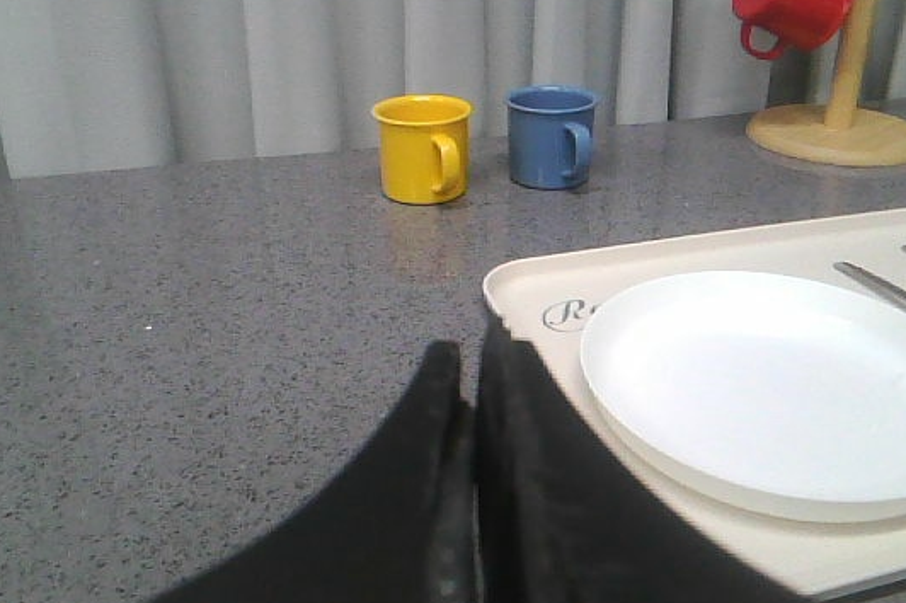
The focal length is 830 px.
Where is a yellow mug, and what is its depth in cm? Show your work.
Location: (424, 126)
Edges: (380, 149), (467, 149)
Size in pixels = 467 - 380 = 87 px
Actual size ~ 6.7 cm
Depth = focal length * actual size / size in pixels = 830 * 6.7 / 87 = 63.9 cm
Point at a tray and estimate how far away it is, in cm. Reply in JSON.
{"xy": [545, 297], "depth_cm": 50.3}
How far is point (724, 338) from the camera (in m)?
0.453
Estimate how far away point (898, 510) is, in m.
0.324
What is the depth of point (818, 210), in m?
0.630
